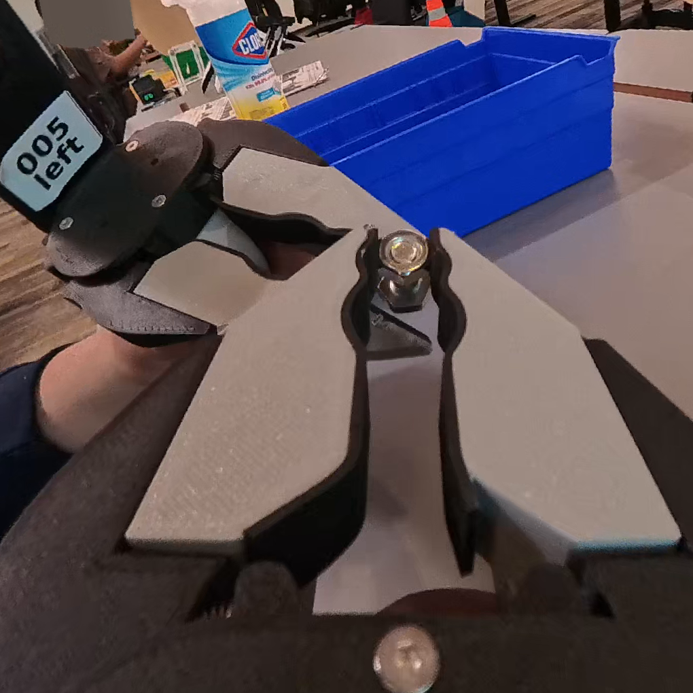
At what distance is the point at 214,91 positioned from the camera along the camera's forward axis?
1518 mm

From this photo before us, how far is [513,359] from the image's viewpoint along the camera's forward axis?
0.09 m

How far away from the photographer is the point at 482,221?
0.42m

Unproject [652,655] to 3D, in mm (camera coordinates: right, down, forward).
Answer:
(29, 28, 51)

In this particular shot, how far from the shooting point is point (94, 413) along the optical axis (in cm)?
31.4

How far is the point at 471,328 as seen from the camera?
0.313 feet

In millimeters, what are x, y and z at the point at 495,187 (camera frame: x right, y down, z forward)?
(118, -126, 400)

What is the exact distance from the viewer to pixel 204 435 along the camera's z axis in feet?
0.27

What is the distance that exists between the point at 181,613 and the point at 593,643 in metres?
0.04

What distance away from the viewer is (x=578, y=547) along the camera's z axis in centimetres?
6.4

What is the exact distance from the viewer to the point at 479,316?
97mm

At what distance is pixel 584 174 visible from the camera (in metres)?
0.42

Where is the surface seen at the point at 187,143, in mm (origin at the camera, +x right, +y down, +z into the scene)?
(-59, -81, 212)
